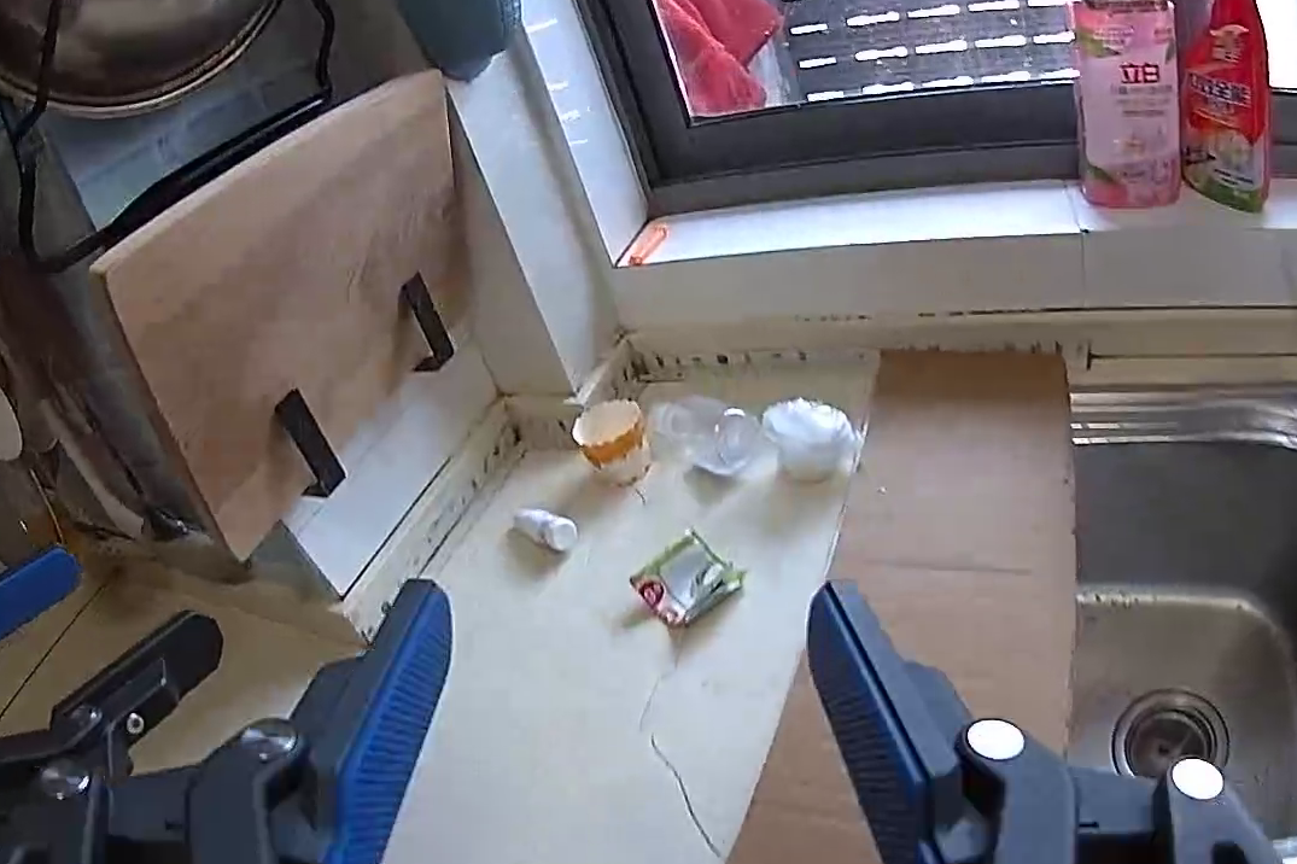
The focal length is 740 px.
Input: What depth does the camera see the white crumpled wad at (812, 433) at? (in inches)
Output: 20.1 in
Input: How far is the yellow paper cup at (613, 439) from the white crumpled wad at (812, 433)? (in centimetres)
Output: 15.8 cm
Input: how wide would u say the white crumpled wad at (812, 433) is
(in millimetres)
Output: 65 mm
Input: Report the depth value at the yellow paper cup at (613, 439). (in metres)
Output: 0.581 m
